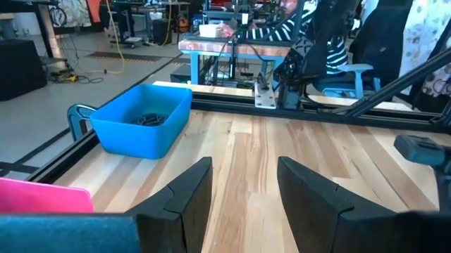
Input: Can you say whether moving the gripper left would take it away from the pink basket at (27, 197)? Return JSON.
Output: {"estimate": false}
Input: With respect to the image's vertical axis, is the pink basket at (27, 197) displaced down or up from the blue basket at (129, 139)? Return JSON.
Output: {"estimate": "down"}
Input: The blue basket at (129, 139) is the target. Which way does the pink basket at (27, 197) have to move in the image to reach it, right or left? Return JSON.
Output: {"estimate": "right"}
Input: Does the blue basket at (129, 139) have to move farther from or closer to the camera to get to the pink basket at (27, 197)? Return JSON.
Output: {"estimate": "closer"}
